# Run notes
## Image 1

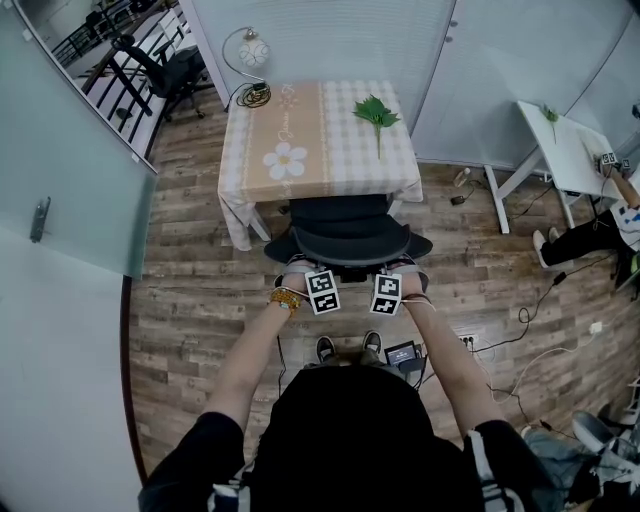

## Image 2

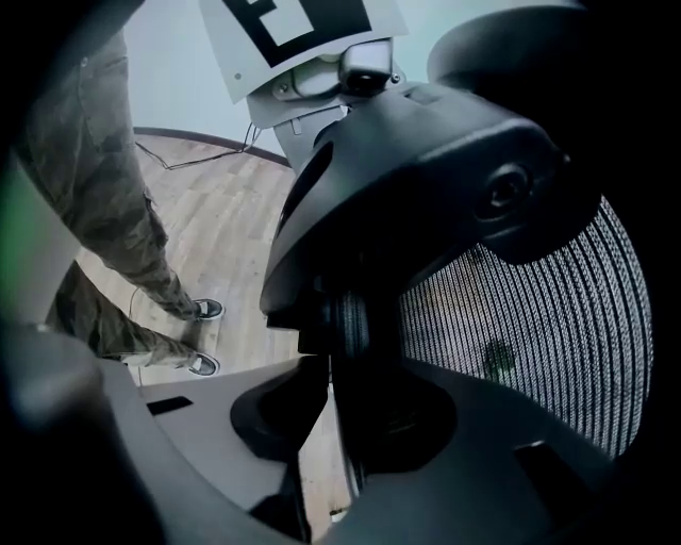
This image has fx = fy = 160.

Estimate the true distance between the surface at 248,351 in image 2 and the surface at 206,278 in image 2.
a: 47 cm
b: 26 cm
a: 47 cm

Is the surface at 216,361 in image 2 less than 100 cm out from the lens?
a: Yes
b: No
a: Yes

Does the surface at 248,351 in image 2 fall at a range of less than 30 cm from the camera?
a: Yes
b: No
b: No

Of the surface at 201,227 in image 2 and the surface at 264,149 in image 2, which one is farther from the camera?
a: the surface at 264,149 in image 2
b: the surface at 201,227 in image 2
a: the surface at 264,149 in image 2

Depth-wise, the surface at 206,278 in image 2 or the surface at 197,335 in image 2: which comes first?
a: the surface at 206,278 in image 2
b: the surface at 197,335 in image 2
b: the surface at 197,335 in image 2

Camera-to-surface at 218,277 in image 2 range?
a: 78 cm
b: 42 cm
a: 78 cm

